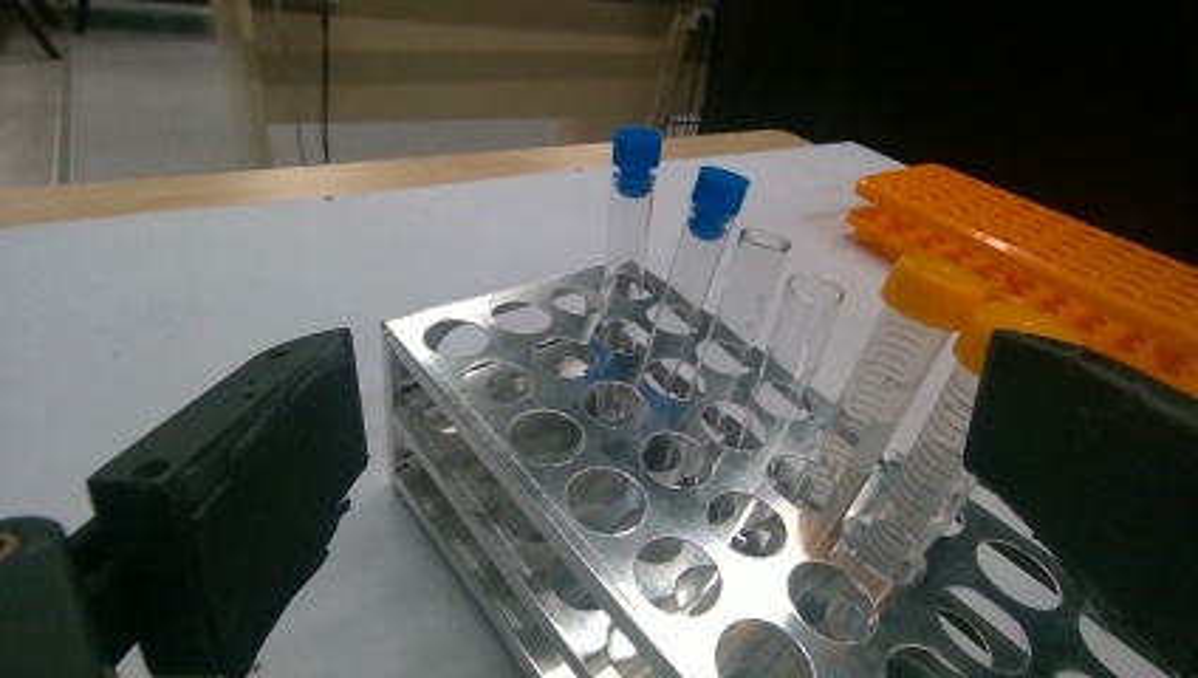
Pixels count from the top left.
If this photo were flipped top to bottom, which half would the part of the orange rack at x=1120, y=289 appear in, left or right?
right
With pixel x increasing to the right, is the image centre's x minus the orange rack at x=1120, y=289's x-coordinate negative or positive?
negative
